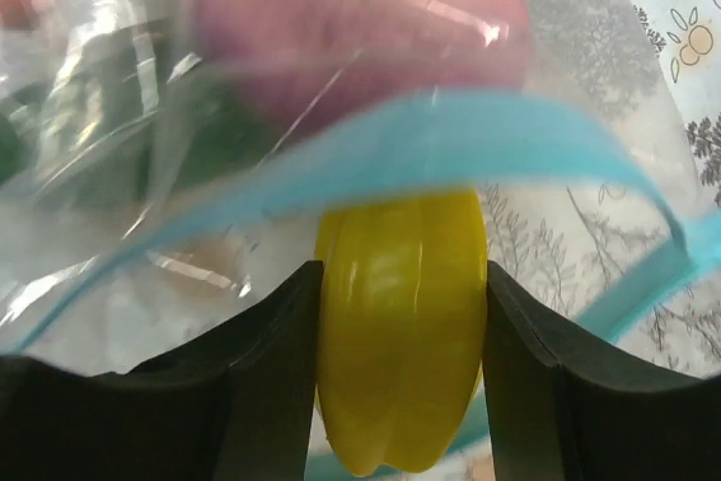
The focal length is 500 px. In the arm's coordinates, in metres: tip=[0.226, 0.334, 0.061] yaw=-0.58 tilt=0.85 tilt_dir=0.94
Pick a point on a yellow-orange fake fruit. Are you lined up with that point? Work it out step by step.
Yellow-orange fake fruit: pixel (402, 321)
Going straight down, the gripper lands at: (402, 273)
Offset right in the image ≈ -0.001 m
Offset up in the image ≈ -0.008 m
Image right, in the arm's axes = (cos(yaw), sin(yaw)) = (cos(-0.58), sin(-0.58)) = (0.836, -0.548)
Image up, in the arm's axes = (-sin(yaw), cos(yaw)) = (0.548, 0.836)
Move = offset right * image right + offset up * image up = -0.001 * (0.836, -0.548) + (-0.008) * (0.548, 0.836) = (-0.005, -0.006) m
New position = tip + move = (0.226, 0.334) + (-0.005, -0.006) = (0.221, 0.328) m
Length of the move = sqrt((-0.005)^2 + (-0.006)^2) = 0.008 m
Lined up (within 0.02 m)? 0.008 < 0.02, so yes
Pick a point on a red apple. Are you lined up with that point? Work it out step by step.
Red apple: pixel (343, 3)
Going straight down, the gripper lands at: (402, 273)
Offset right in the image ≈ -0.018 m
Offset up in the image ≈ 0.086 m
Image right, in the arm's axes = (cos(yaw), sin(yaw)) = (cos(-0.58), sin(-0.58)) = (0.836, -0.548)
Image up, in the arm's axes = (-sin(yaw), cos(yaw)) = (0.548, 0.836)
Move = offset right * image right + offset up * image up = -0.018 * (0.836, -0.548) + 0.086 * (0.548, 0.836) = (0.032, 0.082) m
New position = tip + move = (0.226, 0.334) + (0.032, 0.082) = (0.258, 0.416) m
Length of the move = sqrt(0.032^2 + 0.082^2) = 0.088 m
Lined up (within 0.02 m)? 0.088 >= 0.02, so no
